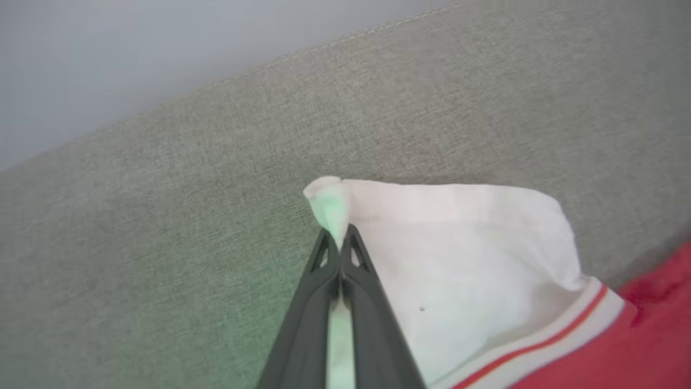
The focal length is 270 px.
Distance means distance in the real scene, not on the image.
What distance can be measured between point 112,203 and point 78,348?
0.077m

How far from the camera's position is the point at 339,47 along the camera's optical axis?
0.553 ft

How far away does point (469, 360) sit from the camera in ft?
0.372

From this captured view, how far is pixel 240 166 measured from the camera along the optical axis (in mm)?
149

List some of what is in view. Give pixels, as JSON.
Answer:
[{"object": "plain pale backdrop", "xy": [135, 54]}]

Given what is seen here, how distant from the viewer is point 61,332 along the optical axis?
0.131m

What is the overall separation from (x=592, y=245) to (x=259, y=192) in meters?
0.182

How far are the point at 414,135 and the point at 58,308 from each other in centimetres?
21.6

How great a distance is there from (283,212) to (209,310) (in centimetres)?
6.1

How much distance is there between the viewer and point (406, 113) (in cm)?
15.6

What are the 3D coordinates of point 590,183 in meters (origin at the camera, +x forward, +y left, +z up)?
(0.145, -0.141, 0.002)

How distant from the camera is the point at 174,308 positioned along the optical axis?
5.23 inches

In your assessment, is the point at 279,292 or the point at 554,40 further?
the point at 554,40

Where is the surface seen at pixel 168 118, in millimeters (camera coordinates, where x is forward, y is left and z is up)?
(160, 106, 42)

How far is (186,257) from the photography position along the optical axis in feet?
0.453

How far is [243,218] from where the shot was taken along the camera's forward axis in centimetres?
14.2

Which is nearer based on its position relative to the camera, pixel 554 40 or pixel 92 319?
pixel 92 319
